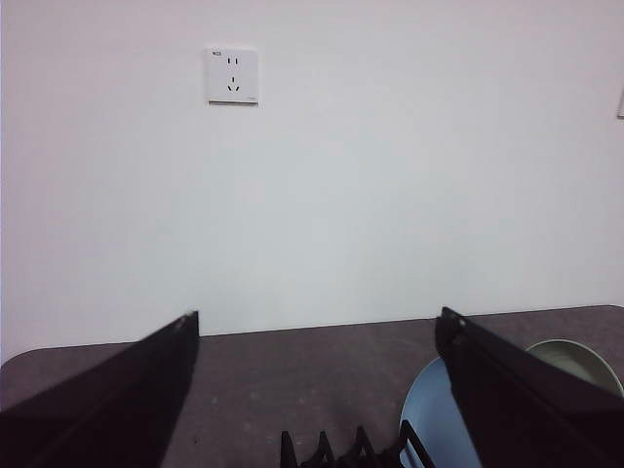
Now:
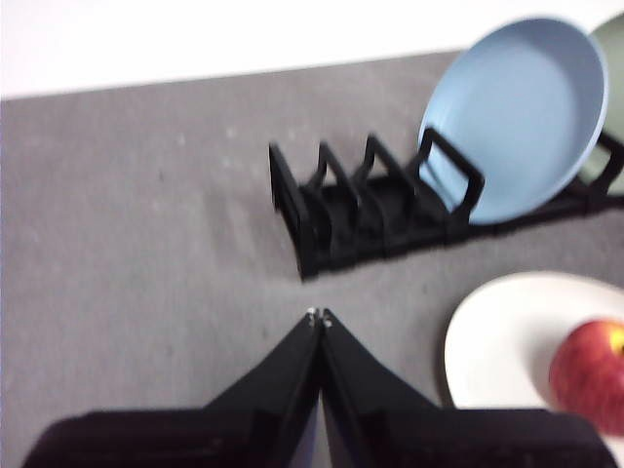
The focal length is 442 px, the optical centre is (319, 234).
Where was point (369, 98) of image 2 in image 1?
[367, 365]
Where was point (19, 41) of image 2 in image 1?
[107, 306]
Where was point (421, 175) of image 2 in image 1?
[401, 459]
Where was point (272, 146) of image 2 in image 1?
[284, 434]
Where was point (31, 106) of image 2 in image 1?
[103, 355]
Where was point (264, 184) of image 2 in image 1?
[275, 453]
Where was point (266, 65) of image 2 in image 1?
[288, 324]
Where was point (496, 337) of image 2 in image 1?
out of view
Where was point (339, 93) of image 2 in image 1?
[344, 357]
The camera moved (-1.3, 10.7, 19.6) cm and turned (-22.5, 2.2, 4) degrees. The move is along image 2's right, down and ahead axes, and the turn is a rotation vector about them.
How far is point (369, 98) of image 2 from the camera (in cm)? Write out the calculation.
In image 1: (367, 365)
Lens distortion: small
With the camera's turn undone = (367, 365) rotated by (22.5, -2.2, -4) degrees = (351, 185)
Shift in y = 185 - 98 = 87 px
Pixels from centre = 185 - 234 = -49 px
Depth = (focal length * move down - pixels from centre * move ahead) / shift = (442 * 10.7 - (-49) * 19.6) / 87 = (4729.4 - (-960.4)) / 87 = 5689.8 / 87 = 65.4 cm
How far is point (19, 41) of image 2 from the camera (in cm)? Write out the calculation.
In image 1: (107, 306)
Lens distortion: small
With the camera's turn undone = (107, 306) rotated by (22.5, -2.2, -4) degrees = (83, 146)
Shift in y = 146 - 41 = 105 px
Pixels from centre = 146 - 234 = -88 px
Depth = (focal length * move down - pixels from centre * move ahead) / shift = (442 * 10.7 - (-88) * 19.6) / 105 = (4729.4 - (-1724.8)) / 105 = 6454.2 / 105 = 61.5 cm
